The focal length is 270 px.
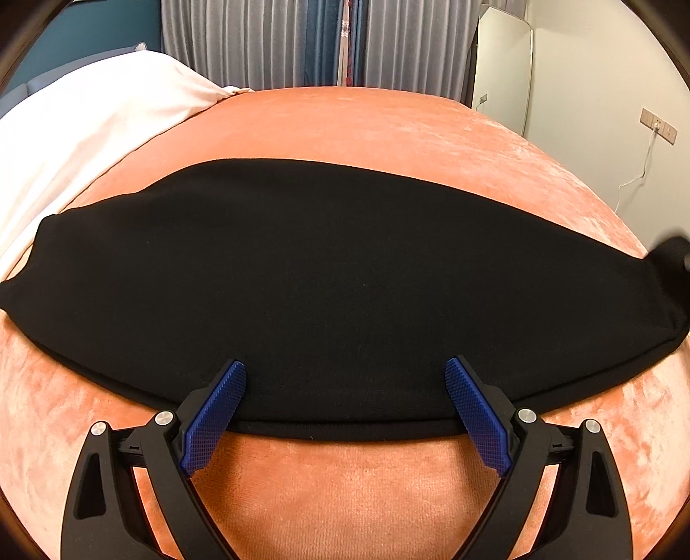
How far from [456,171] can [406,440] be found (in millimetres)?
327

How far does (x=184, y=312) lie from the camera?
0.449 feet

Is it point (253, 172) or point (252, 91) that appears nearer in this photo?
point (253, 172)

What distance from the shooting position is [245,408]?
0.352 ft

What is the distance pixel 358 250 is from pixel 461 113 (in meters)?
0.870

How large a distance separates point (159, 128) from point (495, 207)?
89.0 centimetres

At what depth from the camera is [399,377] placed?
12.0 cm

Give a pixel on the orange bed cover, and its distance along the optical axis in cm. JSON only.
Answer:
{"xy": [345, 125], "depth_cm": 44.6}

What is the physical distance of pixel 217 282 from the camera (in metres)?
0.152

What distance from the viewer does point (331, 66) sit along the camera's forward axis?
135.8cm

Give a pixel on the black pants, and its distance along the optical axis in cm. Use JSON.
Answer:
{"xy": [337, 284], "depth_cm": 15.5}

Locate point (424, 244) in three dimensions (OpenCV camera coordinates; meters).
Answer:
(0.053, -0.031, 0.180)

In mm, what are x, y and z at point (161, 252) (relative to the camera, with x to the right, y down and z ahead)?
(-139, -27, 166)

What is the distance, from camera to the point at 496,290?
15.8cm

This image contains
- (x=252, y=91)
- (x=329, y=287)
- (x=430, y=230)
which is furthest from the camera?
(x=252, y=91)

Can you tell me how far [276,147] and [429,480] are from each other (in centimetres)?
42.0

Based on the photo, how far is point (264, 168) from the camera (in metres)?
0.223

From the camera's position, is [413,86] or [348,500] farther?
[413,86]

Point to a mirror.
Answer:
[502,56]

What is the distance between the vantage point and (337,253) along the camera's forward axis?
17.0 centimetres

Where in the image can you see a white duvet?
(86, 129)
